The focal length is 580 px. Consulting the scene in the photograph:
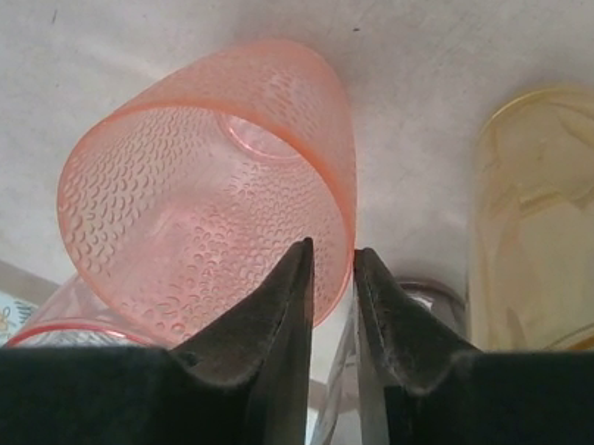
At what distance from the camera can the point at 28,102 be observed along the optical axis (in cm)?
25.0

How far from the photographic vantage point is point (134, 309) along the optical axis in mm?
169

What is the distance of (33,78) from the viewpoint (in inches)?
9.57

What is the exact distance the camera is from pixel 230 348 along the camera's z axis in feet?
0.270

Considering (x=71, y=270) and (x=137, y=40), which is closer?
(x=137, y=40)

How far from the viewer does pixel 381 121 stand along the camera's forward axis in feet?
0.744

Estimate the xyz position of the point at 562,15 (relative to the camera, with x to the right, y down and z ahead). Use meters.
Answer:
(0.094, -0.073, 0.194)

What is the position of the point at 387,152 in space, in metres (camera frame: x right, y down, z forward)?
(0.037, -0.029, 0.234)

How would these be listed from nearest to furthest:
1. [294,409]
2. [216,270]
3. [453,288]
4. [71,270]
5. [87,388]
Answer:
[87,388] < [294,409] < [216,270] < [453,288] < [71,270]

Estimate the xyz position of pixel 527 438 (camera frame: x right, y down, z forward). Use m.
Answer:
(0.013, 0.012, 0.032)

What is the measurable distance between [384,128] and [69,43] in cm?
13.0

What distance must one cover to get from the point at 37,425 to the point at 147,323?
138mm

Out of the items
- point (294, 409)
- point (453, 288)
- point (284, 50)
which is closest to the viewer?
point (294, 409)

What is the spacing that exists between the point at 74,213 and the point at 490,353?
0.140 m

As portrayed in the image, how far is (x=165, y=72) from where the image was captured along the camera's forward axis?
0.231 meters

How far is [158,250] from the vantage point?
0.596 feet

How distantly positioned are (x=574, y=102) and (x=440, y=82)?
0.049 metres

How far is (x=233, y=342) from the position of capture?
85 mm

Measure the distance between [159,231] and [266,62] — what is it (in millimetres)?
67

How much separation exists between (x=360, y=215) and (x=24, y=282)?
0.588ft

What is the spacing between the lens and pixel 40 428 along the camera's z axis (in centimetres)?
3.4

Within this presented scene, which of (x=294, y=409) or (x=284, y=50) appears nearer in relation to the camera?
(x=294, y=409)
